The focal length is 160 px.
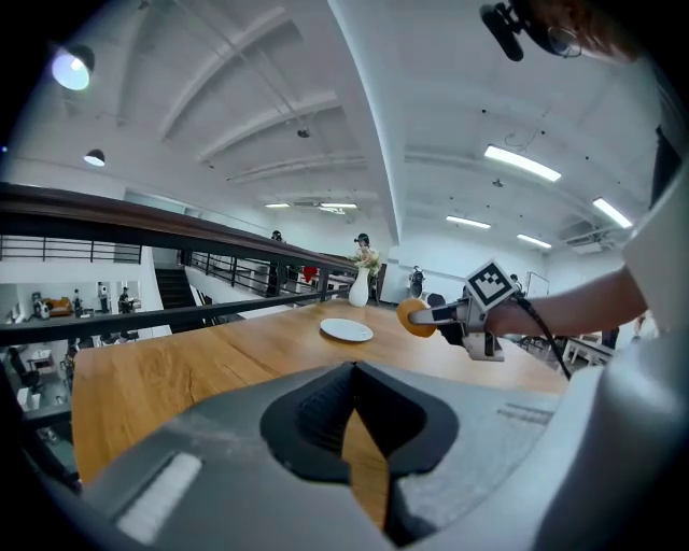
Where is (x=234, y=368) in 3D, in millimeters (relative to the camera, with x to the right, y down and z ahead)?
(-175, 143, 202)

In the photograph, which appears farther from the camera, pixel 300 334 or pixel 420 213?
pixel 420 213

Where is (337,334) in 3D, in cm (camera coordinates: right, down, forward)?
(-2.6, 15.3, 41.7)

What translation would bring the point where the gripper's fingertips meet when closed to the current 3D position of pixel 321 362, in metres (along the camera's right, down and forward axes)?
(-0.057, 0.109, 0.175)

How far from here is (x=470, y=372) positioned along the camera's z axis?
0.300m

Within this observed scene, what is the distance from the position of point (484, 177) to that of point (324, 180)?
3813 millimetres

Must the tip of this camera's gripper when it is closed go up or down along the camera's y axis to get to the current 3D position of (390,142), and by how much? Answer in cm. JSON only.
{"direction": "up", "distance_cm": 163.6}

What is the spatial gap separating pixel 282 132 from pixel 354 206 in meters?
2.528

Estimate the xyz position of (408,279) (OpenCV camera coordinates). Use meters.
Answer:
(1.896, 0.083, 4.835)

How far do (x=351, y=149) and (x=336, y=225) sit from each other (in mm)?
2769

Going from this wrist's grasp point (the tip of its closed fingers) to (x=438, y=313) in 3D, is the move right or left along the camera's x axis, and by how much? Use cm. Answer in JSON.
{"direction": "right", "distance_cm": 14.7}

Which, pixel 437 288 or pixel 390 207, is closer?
pixel 390 207

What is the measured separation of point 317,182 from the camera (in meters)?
4.234

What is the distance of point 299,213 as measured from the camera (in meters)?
5.778

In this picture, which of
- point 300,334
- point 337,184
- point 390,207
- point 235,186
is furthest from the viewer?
point 235,186

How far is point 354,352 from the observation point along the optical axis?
349 millimetres

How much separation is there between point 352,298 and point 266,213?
6725 mm

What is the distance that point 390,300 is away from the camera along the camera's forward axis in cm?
502.4

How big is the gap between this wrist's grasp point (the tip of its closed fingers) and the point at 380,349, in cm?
31.5

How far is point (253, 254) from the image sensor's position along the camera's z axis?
44.6cm

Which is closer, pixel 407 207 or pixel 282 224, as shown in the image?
pixel 407 207

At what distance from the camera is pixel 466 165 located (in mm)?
2181

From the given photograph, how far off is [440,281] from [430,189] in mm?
2654

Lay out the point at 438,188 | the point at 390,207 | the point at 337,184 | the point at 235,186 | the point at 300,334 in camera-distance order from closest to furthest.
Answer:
1. the point at 300,334
2. the point at 390,207
3. the point at 438,188
4. the point at 337,184
5. the point at 235,186

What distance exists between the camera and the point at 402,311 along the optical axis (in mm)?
305

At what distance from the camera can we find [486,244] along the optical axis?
404.2 centimetres

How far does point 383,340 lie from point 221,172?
6.876 meters
